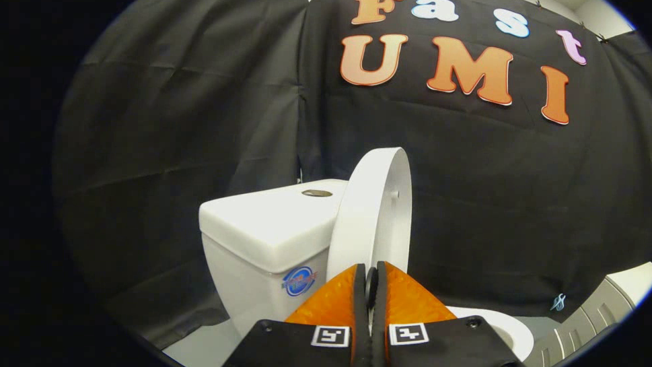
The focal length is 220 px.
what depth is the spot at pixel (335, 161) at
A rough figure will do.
about 1072 mm
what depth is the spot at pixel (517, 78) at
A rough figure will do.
about 572 mm
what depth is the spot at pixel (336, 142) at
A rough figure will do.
about 1052 mm
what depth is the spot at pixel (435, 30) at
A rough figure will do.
about 706 mm
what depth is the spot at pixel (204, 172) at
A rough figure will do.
about 788 mm
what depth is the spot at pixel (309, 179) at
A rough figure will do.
about 1127 mm
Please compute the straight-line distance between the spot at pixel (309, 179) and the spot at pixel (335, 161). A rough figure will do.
about 175 mm
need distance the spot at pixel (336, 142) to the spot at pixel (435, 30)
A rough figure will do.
about 826 mm
